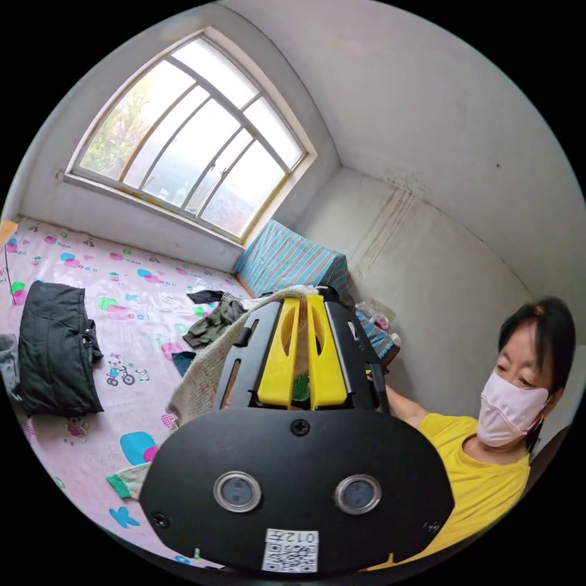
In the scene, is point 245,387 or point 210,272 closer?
point 245,387

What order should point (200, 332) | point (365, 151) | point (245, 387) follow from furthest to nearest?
point (365, 151) > point (200, 332) > point (245, 387)

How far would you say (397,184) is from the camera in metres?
1.984

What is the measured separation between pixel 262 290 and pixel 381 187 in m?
2.399

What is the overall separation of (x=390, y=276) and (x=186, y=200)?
274.0cm

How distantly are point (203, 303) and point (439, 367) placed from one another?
2.891m

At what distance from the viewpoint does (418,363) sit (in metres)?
1.882

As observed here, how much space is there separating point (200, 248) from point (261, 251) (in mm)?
792

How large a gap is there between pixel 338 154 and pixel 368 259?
6.194 ft

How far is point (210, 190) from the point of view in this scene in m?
1.683

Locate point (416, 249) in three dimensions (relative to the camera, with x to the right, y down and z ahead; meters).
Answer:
(1.655, -0.683, 1.977)

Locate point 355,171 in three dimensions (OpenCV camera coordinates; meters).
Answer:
(1.011, -2.187, 2.376)

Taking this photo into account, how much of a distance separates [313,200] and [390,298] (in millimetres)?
2050

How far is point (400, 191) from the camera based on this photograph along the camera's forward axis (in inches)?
80.38

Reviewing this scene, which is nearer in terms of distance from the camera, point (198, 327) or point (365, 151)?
point (198, 327)

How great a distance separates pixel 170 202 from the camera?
1.381 m

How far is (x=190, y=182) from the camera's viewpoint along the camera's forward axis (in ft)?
4.751

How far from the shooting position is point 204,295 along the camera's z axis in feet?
4.661

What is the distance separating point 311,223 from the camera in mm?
2702

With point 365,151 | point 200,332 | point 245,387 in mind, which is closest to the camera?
point 245,387

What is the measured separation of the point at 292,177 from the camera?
7.325 ft

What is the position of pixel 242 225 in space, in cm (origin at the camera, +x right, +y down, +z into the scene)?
(-81.4, -110.4, 238.5)
